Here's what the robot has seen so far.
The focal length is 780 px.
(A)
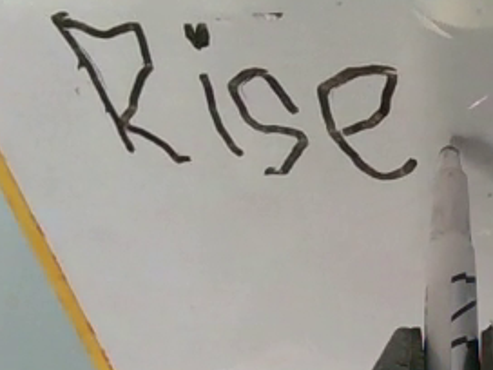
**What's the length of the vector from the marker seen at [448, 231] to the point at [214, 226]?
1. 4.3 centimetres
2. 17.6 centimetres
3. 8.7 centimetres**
3

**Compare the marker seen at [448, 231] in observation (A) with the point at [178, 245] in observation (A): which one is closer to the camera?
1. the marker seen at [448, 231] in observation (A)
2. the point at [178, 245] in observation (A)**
1

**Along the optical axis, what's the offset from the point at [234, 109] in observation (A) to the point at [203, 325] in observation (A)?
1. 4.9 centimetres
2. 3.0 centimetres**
1

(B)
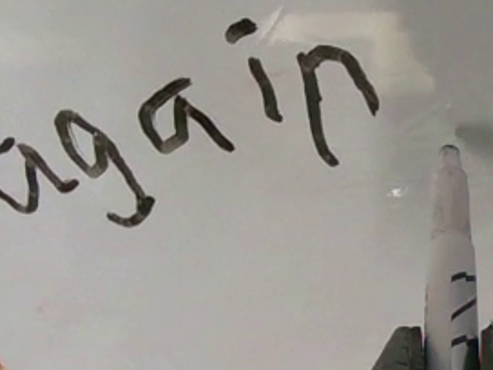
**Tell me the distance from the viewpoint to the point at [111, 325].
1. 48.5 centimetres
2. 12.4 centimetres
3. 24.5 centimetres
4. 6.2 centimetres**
3

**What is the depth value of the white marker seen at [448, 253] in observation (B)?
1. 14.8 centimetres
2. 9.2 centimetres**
1

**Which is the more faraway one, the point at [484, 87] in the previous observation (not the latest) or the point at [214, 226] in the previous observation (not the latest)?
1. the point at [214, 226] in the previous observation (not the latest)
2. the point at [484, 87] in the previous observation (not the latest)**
1

